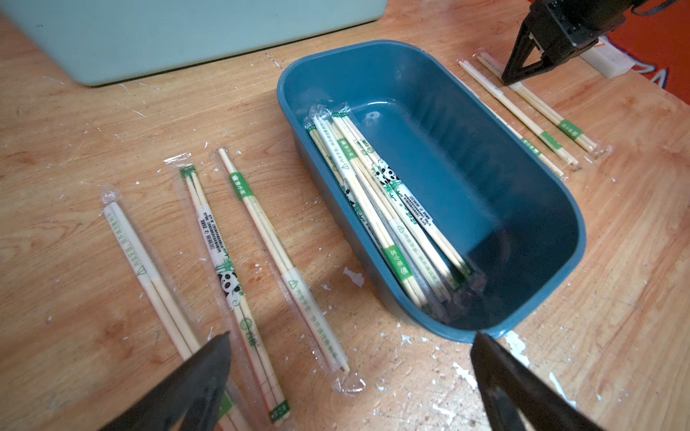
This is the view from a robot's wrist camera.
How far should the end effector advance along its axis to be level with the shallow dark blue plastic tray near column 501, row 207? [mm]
Ignoring sideways offset, the shallow dark blue plastic tray is ahead of the fingertips along the approach axis by 143 millimetres.
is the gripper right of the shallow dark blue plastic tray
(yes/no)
no
